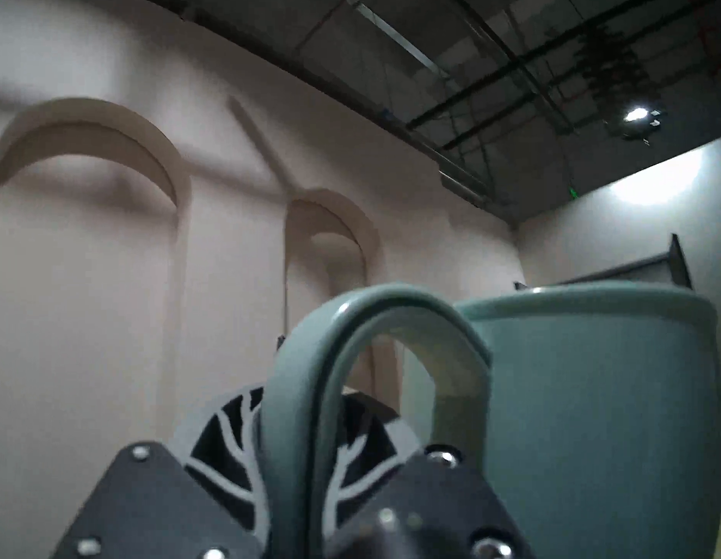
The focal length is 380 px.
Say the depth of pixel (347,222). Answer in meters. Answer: 2.50 meters
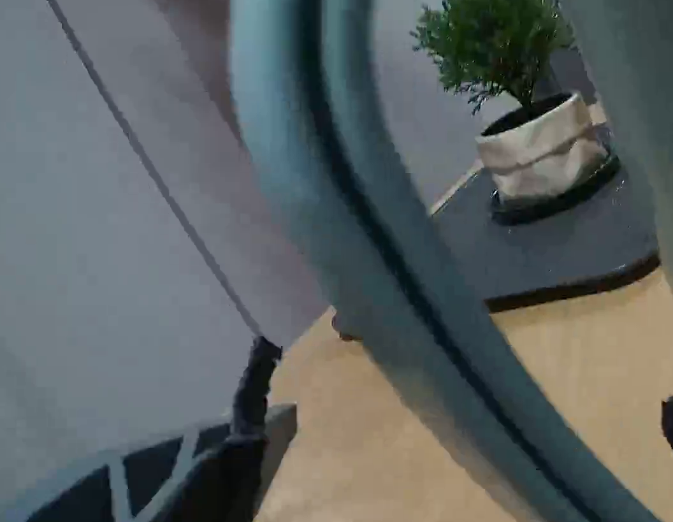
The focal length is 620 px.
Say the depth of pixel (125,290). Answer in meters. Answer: 1.50 meters
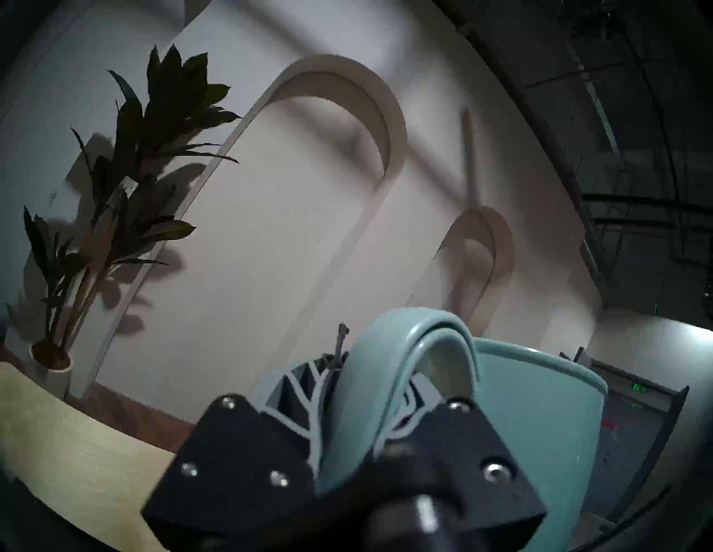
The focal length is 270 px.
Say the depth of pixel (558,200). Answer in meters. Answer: 2.19 meters
